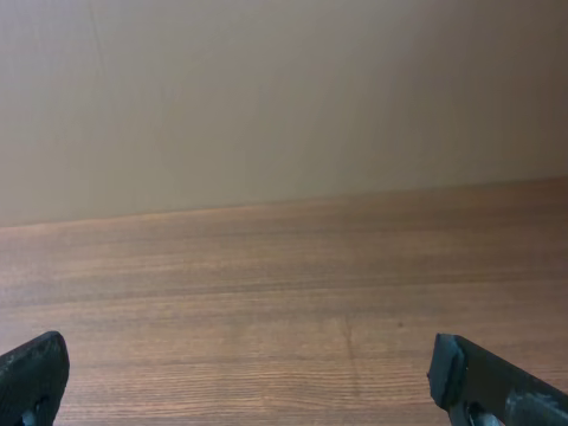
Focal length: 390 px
Range to the spot at pixel [279, 193]? (in centimetres) Answer in JSON.
=> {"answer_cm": 63.1}
The spot at pixel [316, 206] — depth? (in centimetres) Answer in JSON.
=> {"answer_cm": 60.5}
depth from camera for the spot at pixel [189, 277]
(in centimetres) Answer in JSON.
=> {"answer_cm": 45.3}
Where along the depth axis is the spot at pixel [259, 50], counting from the camera? (in centimetres) Answer in JSON.
=> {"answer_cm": 53.1}
Could you check if the spot at pixel [31, 279] is closer to the camera than 100 centimetres? Answer in JSON.
=> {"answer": true}
Need to know the nearer one: the spot at pixel [133, 174] or the spot at pixel [122, 397]. Answer in JSON.
=> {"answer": "spot at pixel [122, 397]"}
